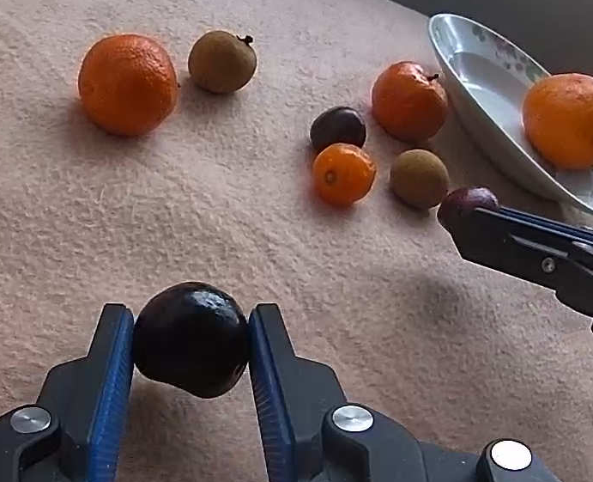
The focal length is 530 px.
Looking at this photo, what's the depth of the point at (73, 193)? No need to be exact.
It's 6 inches away.
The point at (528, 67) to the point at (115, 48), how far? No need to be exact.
13 inches
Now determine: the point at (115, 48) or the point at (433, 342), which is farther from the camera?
It's the point at (433, 342).
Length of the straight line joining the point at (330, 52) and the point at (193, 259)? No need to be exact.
7 inches or so.
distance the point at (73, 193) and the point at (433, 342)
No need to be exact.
Approximately 5 inches.
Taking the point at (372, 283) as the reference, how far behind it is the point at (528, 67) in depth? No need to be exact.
7 inches.
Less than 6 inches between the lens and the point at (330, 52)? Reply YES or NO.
NO.
